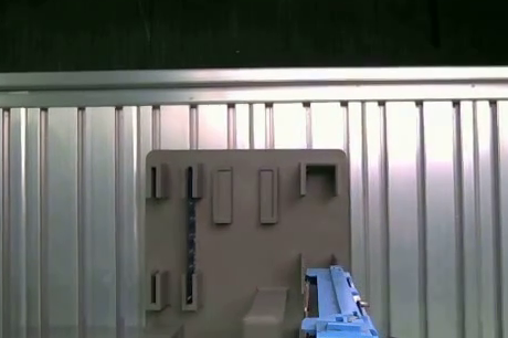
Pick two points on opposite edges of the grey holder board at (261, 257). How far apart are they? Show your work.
Physical size ≈ 20.8 cm
Edges: (146, 257), (349, 257)
Size in the image = 349 − 146 = 203 px
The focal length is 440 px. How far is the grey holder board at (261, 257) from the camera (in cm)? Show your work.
Distance = focal length × physical size / size in the image = 440 × 20.8 / 203 = 45.1 cm
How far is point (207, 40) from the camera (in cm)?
125.7
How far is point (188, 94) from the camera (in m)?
0.46
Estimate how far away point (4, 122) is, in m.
0.46
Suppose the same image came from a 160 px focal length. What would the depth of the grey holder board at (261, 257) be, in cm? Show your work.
Distance = focal length × physical size / size in the image = 160 × 20.8 / 203 = 16.4 cm
